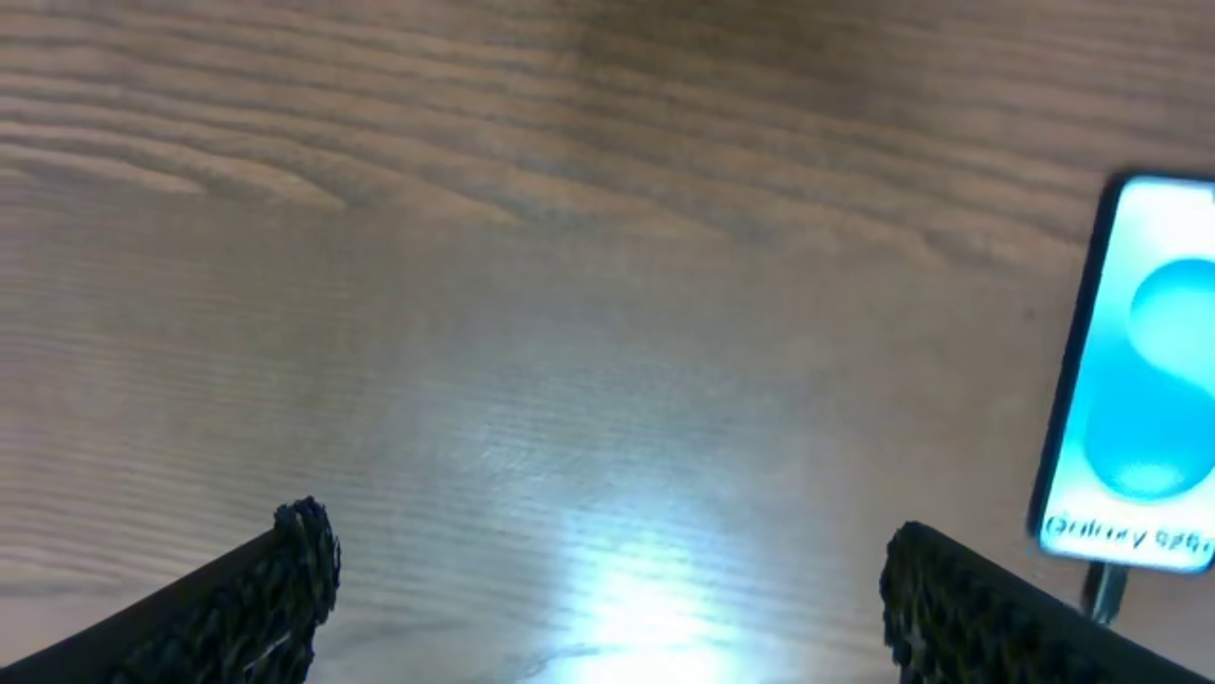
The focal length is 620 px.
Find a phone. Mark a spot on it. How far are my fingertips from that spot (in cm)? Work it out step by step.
Where the fingertips would meet: pixel (605, 561), depth ≈ 9.5 cm
Phone: pixel (1124, 491), depth ≈ 25.7 cm
Forward = object depth − fingertip depth = 25.7 − 9.5 = 16.2 cm
Right of the fingertips ≈ 21.7 cm
Down from the fingertips ≈ 2.9 cm
Straight-line distance = √(forward² + right² + down²) = √(16.2² + 21.7² + 2.9²) = 27.2 cm
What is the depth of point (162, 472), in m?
0.276
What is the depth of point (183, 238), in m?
0.261
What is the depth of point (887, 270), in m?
0.254
